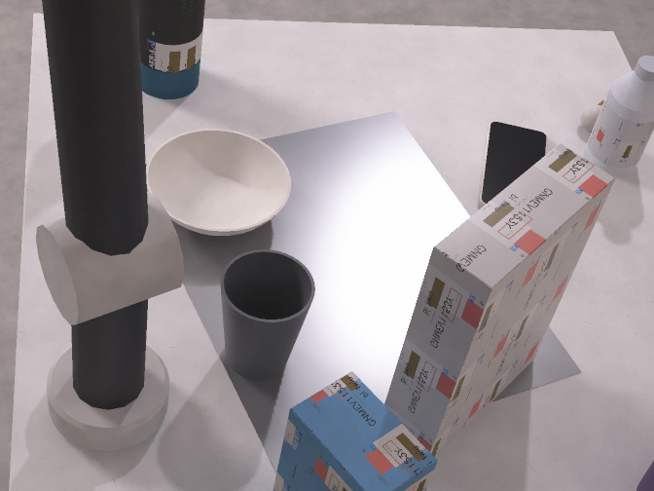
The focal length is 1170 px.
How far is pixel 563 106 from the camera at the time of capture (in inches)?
57.28

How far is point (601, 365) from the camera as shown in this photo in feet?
3.873

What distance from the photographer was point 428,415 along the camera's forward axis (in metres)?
1.017

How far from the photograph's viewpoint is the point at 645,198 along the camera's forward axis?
1.361 meters

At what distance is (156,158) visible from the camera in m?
1.236

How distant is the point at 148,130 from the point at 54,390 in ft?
1.289

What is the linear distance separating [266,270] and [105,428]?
0.683 feet

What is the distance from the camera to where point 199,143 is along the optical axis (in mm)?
1273

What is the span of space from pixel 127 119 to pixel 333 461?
295mm

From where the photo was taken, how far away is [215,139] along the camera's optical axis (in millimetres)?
1277

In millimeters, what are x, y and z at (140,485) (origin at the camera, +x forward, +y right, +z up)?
(1014, -162, -209)

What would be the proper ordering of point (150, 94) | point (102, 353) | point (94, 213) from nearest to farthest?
point (94, 213), point (102, 353), point (150, 94)

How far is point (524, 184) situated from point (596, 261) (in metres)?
0.350

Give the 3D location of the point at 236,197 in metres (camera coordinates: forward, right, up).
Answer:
(1.260, -0.098, 0.052)

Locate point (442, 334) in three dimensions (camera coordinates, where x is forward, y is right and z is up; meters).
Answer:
(0.947, 0.093, -0.072)

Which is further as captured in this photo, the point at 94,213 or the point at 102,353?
the point at 102,353

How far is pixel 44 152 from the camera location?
50.07 inches

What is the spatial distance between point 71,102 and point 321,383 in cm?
42.8

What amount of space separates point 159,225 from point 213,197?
35.7cm

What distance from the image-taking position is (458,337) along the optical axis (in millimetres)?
935

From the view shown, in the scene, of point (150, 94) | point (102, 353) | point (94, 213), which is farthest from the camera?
point (150, 94)
